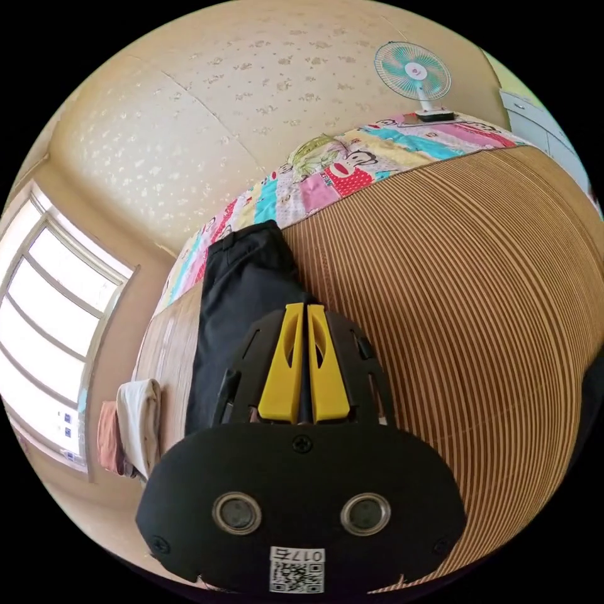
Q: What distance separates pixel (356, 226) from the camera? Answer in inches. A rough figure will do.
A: Roughly 12 in from the viewpoint.
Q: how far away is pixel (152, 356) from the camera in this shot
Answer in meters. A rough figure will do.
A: About 0.61 m from the camera.
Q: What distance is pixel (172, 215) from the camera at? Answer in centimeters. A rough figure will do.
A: Approximately 108 cm.
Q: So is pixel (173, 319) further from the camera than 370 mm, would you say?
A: yes
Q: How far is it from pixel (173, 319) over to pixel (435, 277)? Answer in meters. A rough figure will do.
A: My estimate is 0.84 m.
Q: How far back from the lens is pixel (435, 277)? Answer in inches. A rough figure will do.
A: Close to 8 in.
